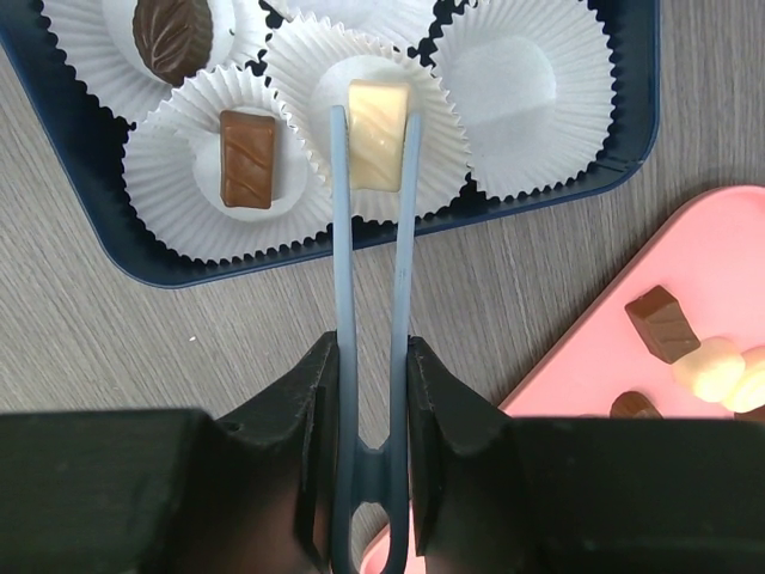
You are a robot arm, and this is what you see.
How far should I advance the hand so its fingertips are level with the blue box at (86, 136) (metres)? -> ~0.049 m.
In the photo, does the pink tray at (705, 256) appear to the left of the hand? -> No.
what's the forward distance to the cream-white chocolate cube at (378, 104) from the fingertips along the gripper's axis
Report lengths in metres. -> ~0.055 m.
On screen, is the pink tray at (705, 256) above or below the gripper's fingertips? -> Above.
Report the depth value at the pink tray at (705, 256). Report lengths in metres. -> ~0.223 m.
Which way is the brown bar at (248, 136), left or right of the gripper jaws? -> Left.
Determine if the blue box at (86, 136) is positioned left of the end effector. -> Yes.
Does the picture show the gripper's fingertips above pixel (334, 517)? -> Yes.
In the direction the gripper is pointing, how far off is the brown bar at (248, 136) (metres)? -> ~0.072 m.
